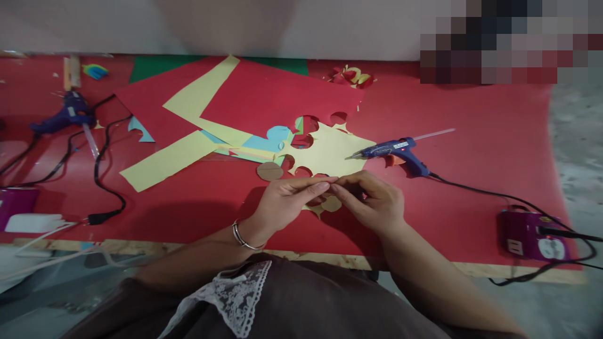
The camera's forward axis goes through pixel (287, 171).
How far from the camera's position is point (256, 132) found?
1.013 ft

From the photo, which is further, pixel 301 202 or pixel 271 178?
pixel 271 178

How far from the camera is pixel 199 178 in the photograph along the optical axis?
0.992 ft

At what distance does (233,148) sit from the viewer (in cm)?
30.7

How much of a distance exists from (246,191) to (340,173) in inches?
7.59

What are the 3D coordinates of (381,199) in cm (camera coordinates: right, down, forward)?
(11.9, 4.7, 18.7)

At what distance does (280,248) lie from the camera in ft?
0.994

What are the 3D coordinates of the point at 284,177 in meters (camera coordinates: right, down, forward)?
(-0.006, 0.017, 0.297)

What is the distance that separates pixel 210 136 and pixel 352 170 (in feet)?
1.008

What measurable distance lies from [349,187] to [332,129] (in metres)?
0.168

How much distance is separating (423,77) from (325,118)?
0.280 meters

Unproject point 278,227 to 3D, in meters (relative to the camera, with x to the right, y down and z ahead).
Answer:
(-0.012, 0.099, 0.199)

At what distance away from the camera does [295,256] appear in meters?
0.272

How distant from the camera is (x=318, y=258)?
27.0 cm

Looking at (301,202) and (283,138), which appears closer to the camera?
(301,202)

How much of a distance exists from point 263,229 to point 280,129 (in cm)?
24.6

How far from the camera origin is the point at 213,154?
1.008ft

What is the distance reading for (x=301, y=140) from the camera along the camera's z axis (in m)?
0.306

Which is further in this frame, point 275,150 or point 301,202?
point 275,150

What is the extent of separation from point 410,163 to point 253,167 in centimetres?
30.9

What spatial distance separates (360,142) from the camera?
30.8 centimetres
